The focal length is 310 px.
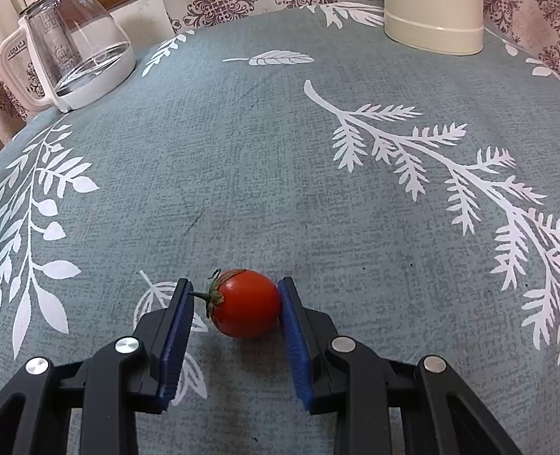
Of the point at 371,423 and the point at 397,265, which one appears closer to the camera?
the point at 371,423

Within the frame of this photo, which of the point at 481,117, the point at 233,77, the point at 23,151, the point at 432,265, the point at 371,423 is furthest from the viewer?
the point at 23,151

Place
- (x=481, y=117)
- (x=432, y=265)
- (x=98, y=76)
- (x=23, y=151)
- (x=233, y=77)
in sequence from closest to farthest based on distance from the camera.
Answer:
(x=432, y=265) < (x=481, y=117) < (x=233, y=77) < (x=23, y=151) < (x=98, y=76)

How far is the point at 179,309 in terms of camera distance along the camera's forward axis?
96mm

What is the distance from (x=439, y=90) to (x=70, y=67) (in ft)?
1.630

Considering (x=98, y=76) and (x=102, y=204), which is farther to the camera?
(x=98, y=76)

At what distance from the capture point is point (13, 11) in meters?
0.336

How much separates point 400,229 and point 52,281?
0.212 meters

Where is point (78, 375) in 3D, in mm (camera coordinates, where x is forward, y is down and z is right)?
(62, 41, -52)

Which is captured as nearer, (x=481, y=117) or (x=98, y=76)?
(x=481, y=117)

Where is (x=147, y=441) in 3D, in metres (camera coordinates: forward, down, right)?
(0.099, 0.093, -0.051)

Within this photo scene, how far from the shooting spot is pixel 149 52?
0.424 m

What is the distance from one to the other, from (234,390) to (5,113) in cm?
86.6

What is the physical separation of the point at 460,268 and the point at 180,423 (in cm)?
13.8

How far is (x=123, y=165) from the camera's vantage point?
8.79 inches

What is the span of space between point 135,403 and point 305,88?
240 millimetres

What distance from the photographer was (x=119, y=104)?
301mm

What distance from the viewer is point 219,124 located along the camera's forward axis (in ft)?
0.743

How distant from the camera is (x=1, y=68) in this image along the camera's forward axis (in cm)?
24.3

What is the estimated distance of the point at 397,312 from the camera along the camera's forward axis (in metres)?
0.120

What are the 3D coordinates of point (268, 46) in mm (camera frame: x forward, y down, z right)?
(311, -207, -8)

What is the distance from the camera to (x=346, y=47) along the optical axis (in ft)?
0.917

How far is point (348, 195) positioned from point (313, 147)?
4.7 cm
